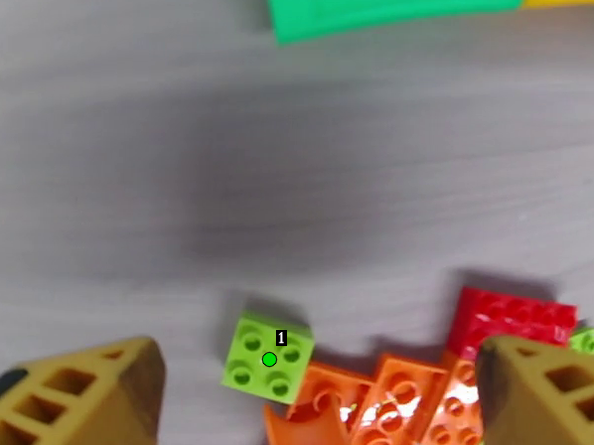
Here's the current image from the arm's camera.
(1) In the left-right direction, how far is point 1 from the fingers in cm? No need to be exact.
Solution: left 2cm
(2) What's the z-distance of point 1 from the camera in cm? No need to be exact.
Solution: 15cm
